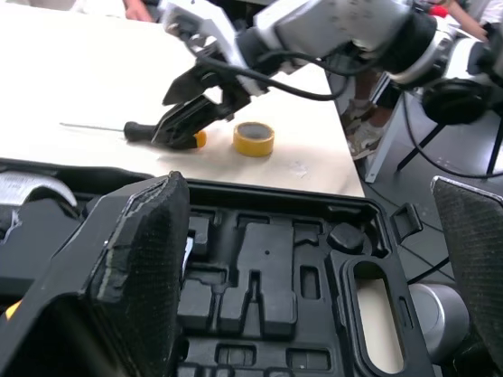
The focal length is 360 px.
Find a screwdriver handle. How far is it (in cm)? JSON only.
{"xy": [137, 131], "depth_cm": 36.2}
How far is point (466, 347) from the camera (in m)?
0.353
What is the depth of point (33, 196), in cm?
25.6
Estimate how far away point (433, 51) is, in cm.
30.9
